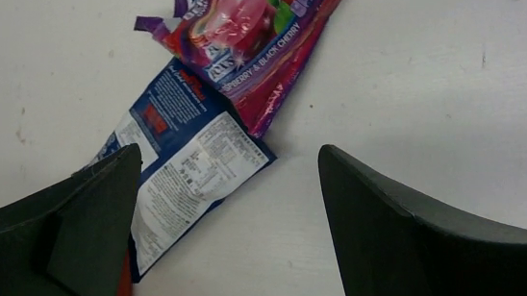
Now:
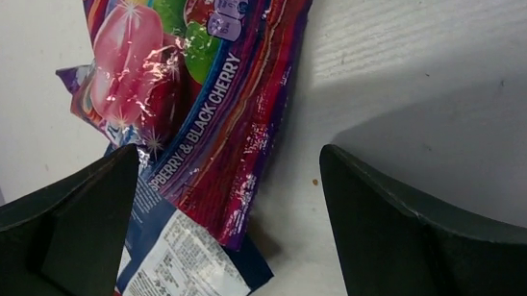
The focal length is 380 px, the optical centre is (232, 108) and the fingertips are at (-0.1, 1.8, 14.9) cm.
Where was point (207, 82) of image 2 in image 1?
[280, 34]
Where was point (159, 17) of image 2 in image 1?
out of view
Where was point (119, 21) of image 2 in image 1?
out of view
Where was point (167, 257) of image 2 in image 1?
[195, 152]
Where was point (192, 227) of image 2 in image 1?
[223, 130]
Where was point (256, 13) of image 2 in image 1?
[313, 7]
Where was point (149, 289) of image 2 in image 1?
[173, 176]
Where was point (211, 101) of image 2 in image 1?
[277, 45]
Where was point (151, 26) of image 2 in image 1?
out of view
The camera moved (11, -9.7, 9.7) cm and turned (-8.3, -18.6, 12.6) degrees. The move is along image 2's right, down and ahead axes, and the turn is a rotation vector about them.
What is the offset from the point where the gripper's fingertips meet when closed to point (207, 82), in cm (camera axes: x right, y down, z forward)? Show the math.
In image 1: (280, 34)
Lens distortion: small
With the camera's turn undone = (280, 34) rotated by (8.3, 18.6, -12.6) degrees = (393, -60)
Disparity in x = 393 - 207 = 186 px
Pixels from centre = 393 - 232 = 161 px
Depth = (focal length * move right - pixels from centre * move ahead) / disparity = (380 * 11 - 161 * 9.7) / 186 = (4180 - 1561.7) / 186 = 2618.3 / 186 = 14.1 cm
Right of the camera = (x - centre x) * depth / focal length = (207 - 232) * 14.1 / 380 = -0.9 cm
Down from the camera = (y - centre y) * depth / focal length = (82 - 108) * 14.1 / 380 = -1.0 cm
Offset = (right, down, depth) - fingertips = (-0.9, -1.0, 14.1) - (-0.1, 1.8, 14.9) = (-0.8, -2.8, -0.8) cm
Between the fingers? no
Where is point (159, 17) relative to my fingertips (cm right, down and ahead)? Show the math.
In image 1: out of view, so can't triangulate
Depth by eye: about 14.0 cm
Right of the camera = (x - centre x) * depth / focal length = (159 - 232) * 14.0 / 380 = -2.7 cm
Down from the camera = (y - centre y) * depth / focal length = (17 - 108) * 14.0 / 380 = -3.4 cm
Offset = (right, down, depth) - fingertips = (-2.7, -3.4, 14.0) - (-0.1, 1.8, 14.9) = (-2.6, -5.2, -0.9) cm
Between the fingers? no
